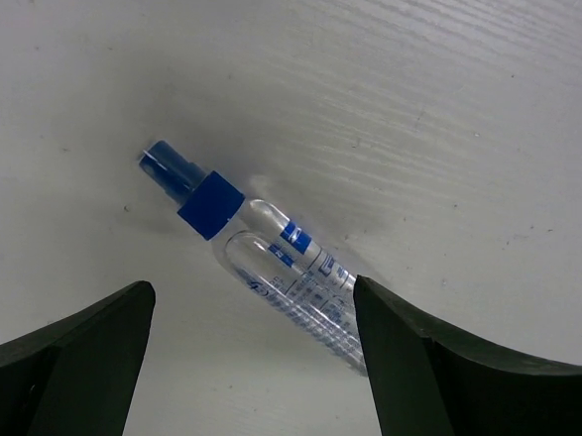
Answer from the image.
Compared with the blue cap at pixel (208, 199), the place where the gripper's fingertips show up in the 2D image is lower.
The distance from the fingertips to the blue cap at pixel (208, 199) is 3.7cm.
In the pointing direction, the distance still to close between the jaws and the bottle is 1.4cm.
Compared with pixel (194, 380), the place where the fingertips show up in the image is higher.
